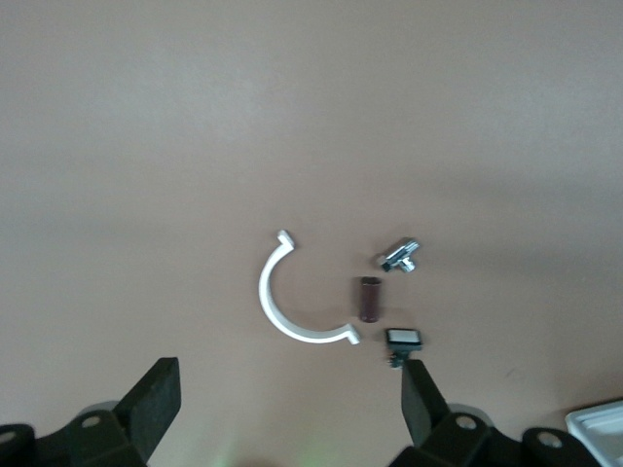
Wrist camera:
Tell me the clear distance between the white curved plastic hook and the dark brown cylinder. 19mm.
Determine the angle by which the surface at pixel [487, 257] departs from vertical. 90 degrees.
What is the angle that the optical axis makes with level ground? 75 degrees.
